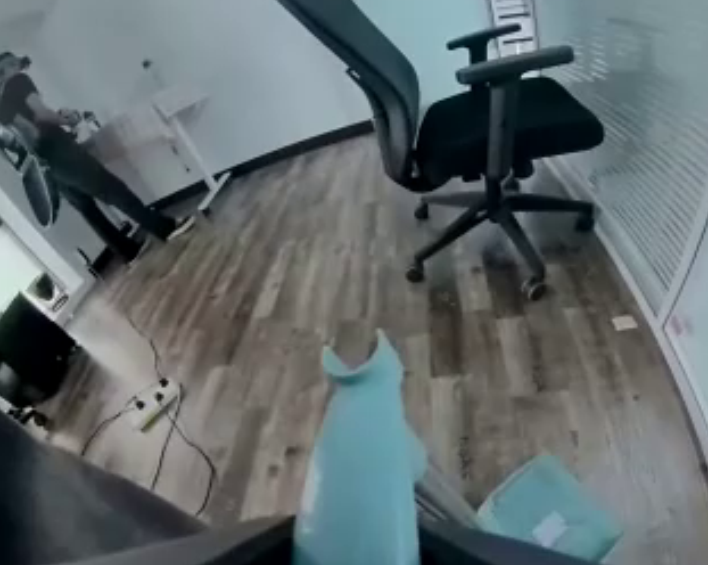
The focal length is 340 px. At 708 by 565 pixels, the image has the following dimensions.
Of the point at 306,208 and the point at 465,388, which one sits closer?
the point at 465,388

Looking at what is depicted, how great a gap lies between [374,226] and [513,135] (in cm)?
90.5

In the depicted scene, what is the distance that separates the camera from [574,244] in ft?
3.632

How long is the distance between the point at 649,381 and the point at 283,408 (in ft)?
3.378

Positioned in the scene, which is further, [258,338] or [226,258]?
[226,258]

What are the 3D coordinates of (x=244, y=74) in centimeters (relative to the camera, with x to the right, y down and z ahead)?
(-81.5, -161.2, 244.5)

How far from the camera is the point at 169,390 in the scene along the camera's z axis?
1188 mm

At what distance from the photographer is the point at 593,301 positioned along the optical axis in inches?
35.61

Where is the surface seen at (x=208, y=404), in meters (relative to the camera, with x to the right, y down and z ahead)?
(-0.523, 0.418, 1.102)

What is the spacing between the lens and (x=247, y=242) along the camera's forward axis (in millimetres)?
1953

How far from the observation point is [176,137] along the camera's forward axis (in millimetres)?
2239

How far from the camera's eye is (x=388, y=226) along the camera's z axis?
5.160 feet

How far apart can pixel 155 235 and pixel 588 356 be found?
2.824m

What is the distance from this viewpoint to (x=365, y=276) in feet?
4.411

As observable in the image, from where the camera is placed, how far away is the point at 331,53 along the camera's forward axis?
2330 millimetres

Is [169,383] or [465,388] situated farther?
[169,383]

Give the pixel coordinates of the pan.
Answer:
(549,509)

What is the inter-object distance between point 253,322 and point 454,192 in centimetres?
99.2
